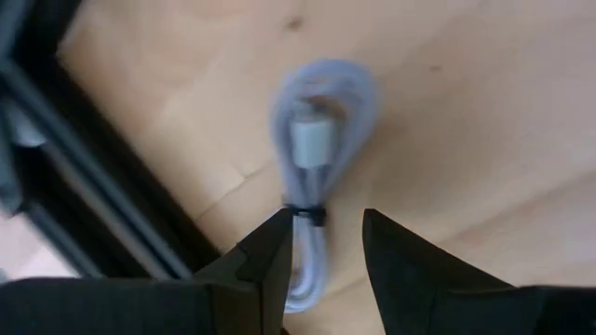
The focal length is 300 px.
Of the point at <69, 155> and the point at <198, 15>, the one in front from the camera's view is the point at <198, 15>.
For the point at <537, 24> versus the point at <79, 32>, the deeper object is the point at <79, 32>.
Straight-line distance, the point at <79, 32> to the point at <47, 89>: 1.1 inches.
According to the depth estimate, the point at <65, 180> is 5.5 inches from the camera.
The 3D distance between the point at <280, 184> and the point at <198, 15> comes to 2.8 inches.
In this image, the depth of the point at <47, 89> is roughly 5.0 inches.
